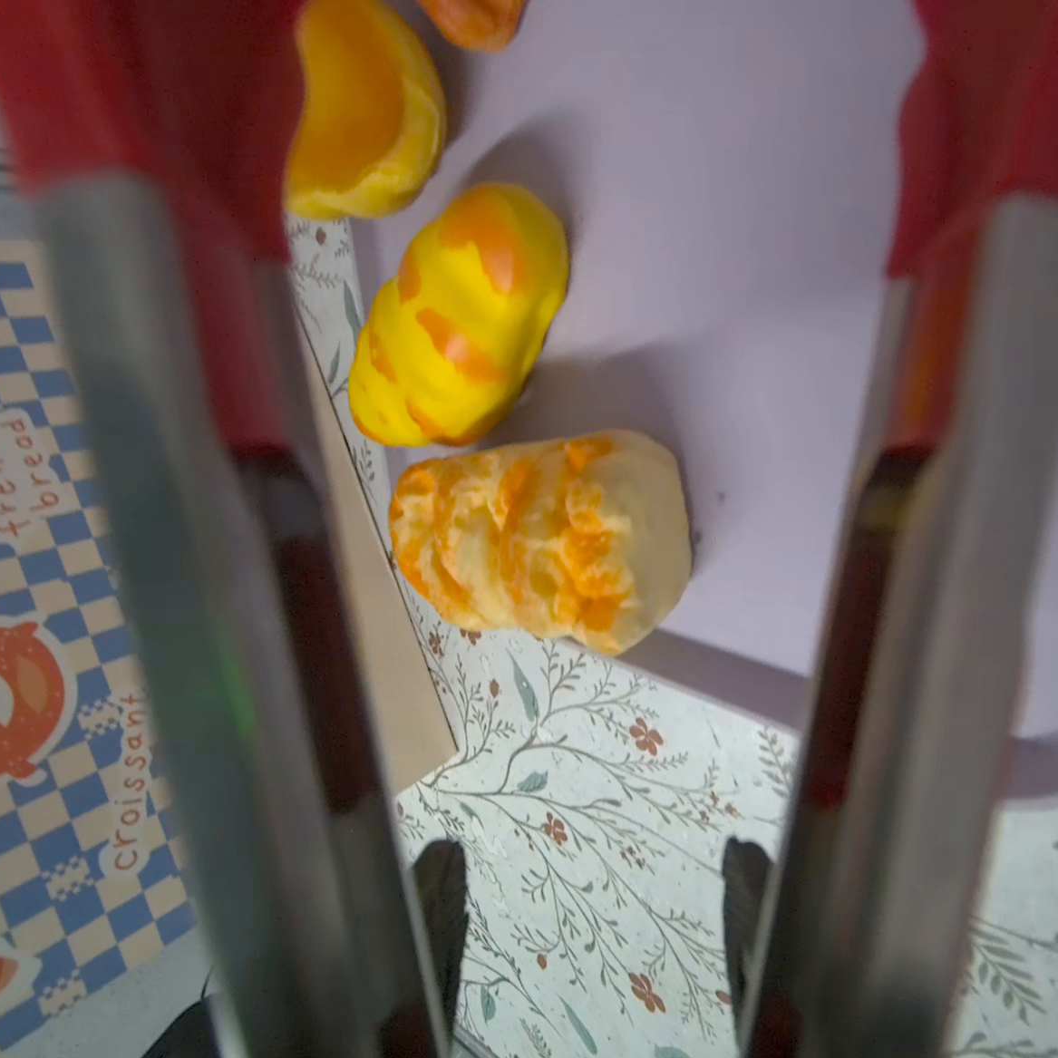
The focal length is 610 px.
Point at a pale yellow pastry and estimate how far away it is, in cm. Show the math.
Pixel: (538, 534)
Edges: (526, 443), (555, 637)
Span in pixels = sqrt((555 - 526)^2 + (637 - 443)^2) = 196 px
Physical span ≈ 5.4 cm
Distance = focal length * physical span / span in pixels = 610 * 5.4 / 196 = 16.8 cm
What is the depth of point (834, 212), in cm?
14.0
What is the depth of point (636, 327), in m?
0.183
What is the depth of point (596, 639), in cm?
16.6
